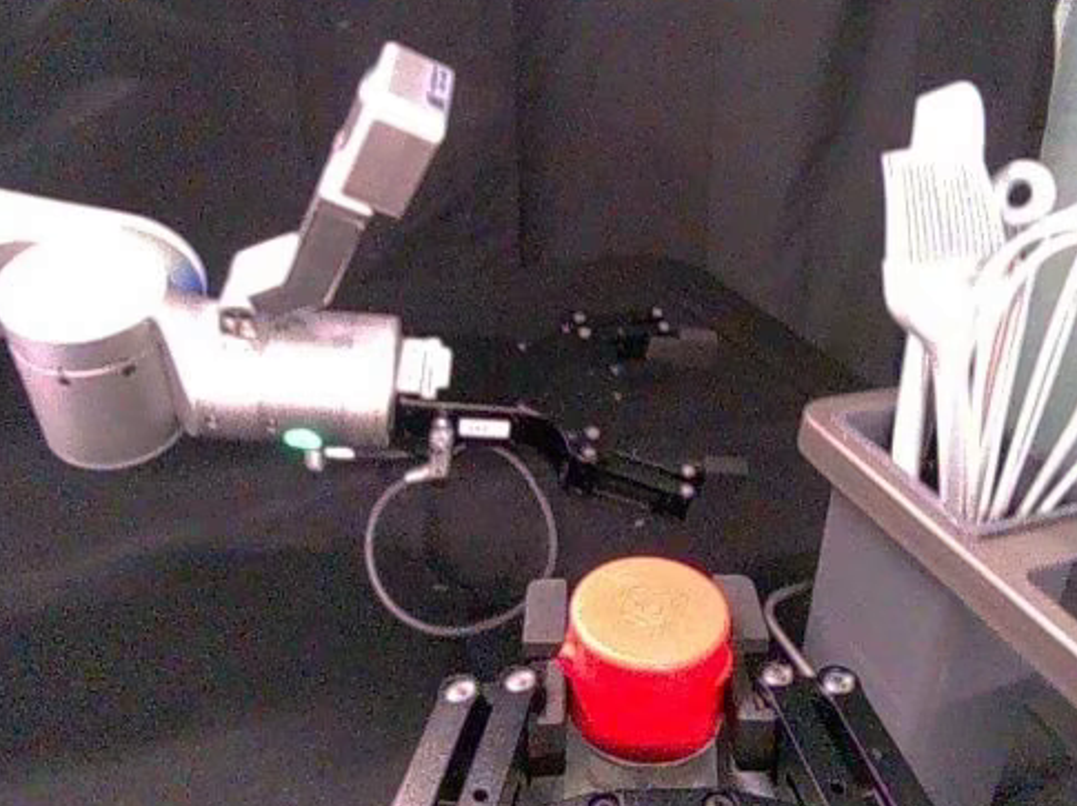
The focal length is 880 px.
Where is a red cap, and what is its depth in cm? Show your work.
Location: (649, 658)
Opposite edges: (646, 558), (646, 760)
Size in pixels = 760 − 558 = 202 px
Real size ≈ 2.7 cm
Distance from the camera = focal length × real size / size in pixels = 880 × 2.7 / 202 = 11.8 cm
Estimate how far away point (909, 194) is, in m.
0.239
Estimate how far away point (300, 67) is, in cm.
72.5
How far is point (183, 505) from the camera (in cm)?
46.8
